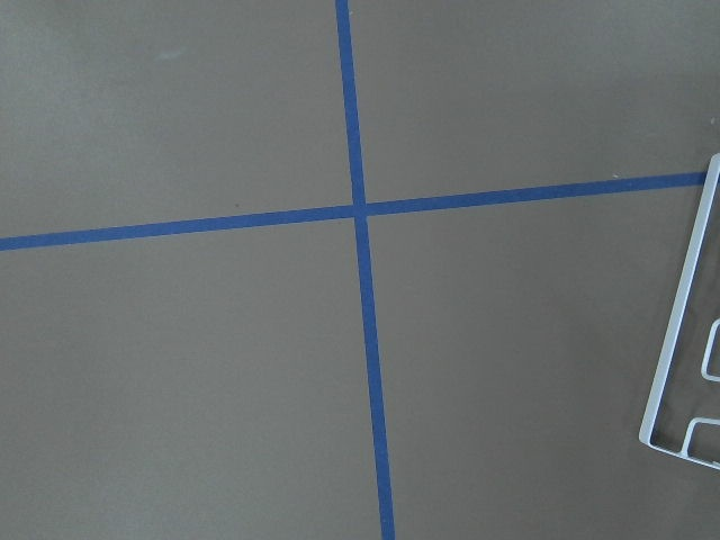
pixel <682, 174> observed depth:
40cm
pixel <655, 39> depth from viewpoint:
41cm
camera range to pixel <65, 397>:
42cm
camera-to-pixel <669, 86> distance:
40cm
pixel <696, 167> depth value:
40cm
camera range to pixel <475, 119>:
41cm
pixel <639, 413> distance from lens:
39cm
